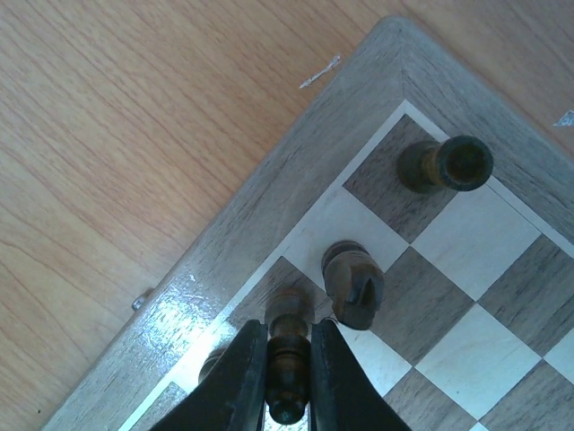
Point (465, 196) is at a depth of 0.11 m.
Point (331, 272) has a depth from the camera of 0.10 m.
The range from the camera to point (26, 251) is 0.15 m.
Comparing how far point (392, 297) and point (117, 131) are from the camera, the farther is point (117, 131).
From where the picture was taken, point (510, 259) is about 0.11 m away.
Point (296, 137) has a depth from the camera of 0.11 m.
